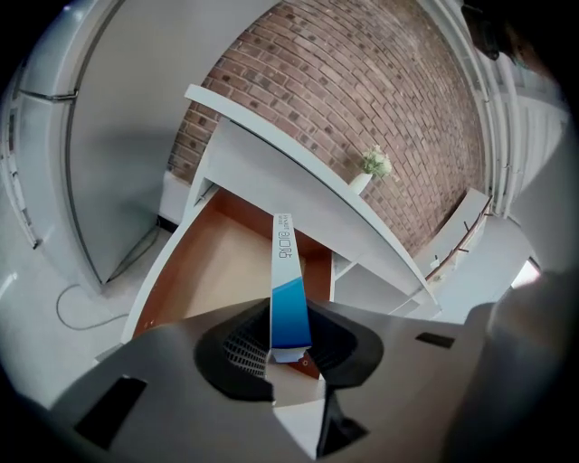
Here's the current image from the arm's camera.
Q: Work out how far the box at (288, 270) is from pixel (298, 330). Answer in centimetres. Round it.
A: 4
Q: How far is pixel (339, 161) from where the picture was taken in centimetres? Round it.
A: 65
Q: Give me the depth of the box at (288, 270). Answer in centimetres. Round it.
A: 11
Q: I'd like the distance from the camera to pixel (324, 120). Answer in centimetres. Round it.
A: 53
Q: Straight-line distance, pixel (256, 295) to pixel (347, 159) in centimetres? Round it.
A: 75
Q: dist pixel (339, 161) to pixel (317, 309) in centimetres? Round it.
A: 75
